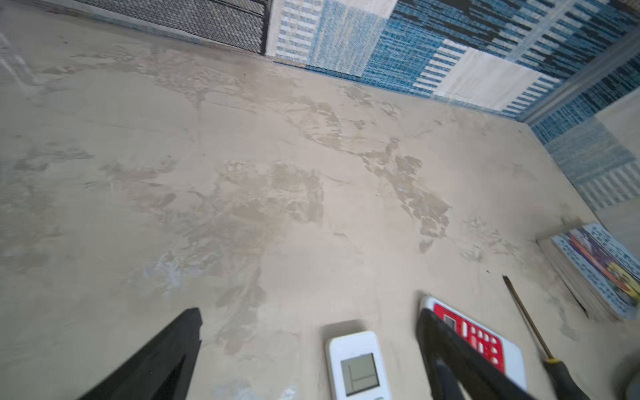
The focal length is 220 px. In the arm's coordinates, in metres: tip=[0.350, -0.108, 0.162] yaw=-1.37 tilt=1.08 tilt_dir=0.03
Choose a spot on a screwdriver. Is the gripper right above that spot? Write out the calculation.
Screwdriver: at (567, 390)
Going straight down, the gripper lands at: (259, 340)
Offset right in the picture ≈ 0.370 m
Offset up in the picture ≈ -0.049 m
Picture right, in the arm's axes = (cos(yaw), sin(yaw)) = (cos(-1.37), sin(-1.37)) = (0.199, -0.980)
Picture up, in the arm's axes = (-sin(yaw), cos(yaw)) = (0.980, 0.199)
Move = offset right * picture right + offset up * picture up = 0.370 * (0.199, -0.980) + (-0.049) * (0.980, 0.199) = (0.026, -0.372) m
Goal = tip + move = (0.350, -0.108) + (0.026, -0.372) = (0.376, -0.480) m
Distance to move = sqrt(0.026^2 + (-0.372)^2) = 0.373 m
Lined up (within 0.02 m)? 0.373 >= 0.02, so no
